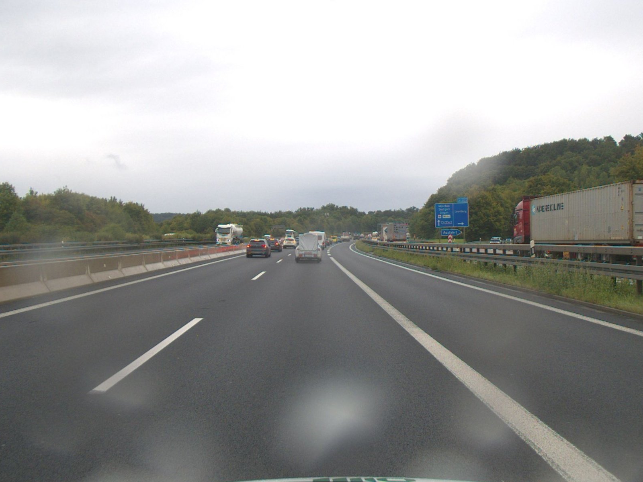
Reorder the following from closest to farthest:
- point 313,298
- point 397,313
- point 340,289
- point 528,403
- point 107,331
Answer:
point 528,403, point 107,331, point 397,313, point 313,298, point 340,289

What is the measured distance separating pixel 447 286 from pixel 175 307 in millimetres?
10308

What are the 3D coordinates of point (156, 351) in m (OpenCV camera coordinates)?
(-2.22, 1.42, 8.77)

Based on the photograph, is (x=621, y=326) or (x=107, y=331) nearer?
(x=107, y=331)

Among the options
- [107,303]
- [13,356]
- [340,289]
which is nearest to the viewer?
[13,356]

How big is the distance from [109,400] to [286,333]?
461 cm

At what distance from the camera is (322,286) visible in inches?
817

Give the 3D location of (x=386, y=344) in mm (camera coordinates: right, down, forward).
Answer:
(953, 1459, 9560)

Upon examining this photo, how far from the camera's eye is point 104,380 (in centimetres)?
710

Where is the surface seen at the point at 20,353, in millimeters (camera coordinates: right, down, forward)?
(-4067, 1452, 8831)

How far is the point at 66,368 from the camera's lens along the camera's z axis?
7619 mm

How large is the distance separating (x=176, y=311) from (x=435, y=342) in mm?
6192

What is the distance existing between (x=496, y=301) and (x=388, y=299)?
2.72 meters

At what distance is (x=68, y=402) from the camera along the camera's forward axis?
6.14 m

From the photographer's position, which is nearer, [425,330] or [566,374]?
[566,374]

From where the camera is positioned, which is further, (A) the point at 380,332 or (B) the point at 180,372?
(A) the point at 380,332

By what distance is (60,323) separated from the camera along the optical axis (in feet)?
38.6

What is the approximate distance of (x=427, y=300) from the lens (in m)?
16.6

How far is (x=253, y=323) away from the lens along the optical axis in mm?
11980

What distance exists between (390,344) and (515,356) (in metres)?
1.84

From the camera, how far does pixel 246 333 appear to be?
1064 cm

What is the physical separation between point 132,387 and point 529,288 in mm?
15833

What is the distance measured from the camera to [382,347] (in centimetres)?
930
